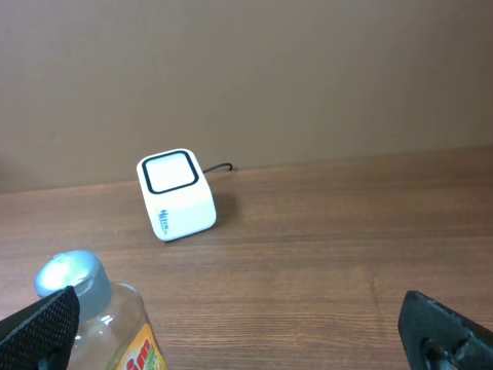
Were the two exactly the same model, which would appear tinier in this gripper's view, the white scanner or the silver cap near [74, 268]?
the white scanner
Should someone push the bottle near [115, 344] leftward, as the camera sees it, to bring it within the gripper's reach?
no
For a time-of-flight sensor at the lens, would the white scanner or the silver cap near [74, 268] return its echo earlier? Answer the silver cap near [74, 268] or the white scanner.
the silver cap
